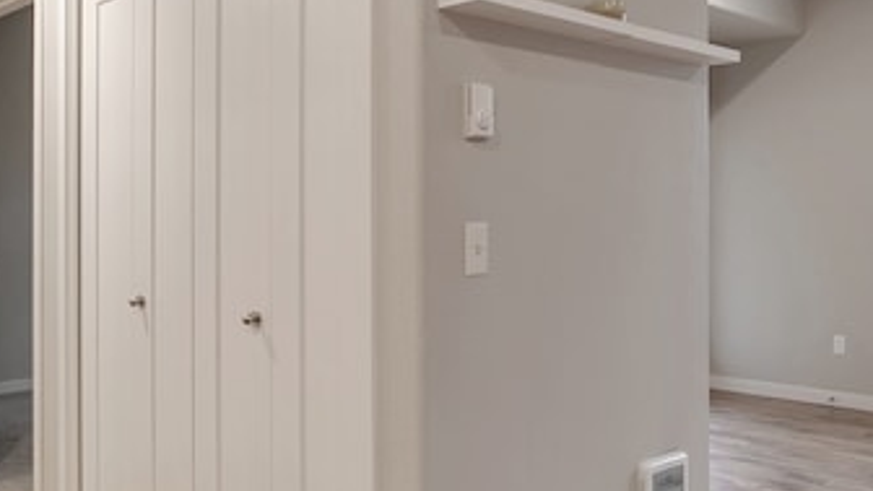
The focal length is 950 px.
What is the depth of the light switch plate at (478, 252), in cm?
202.0
